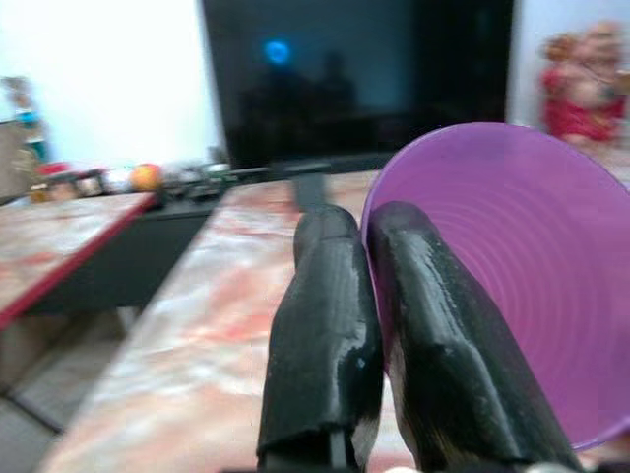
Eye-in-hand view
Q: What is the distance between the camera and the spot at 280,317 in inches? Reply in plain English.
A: I'd estimate 2.6 inches.
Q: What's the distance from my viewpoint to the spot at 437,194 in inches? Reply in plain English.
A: Its depth is about 4.9 inches.
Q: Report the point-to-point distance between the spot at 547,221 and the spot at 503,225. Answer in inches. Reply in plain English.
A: It comes to 0.5 inches.
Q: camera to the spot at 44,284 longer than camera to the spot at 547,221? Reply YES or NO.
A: YES
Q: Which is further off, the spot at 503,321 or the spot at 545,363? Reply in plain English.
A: the spot at 545,363
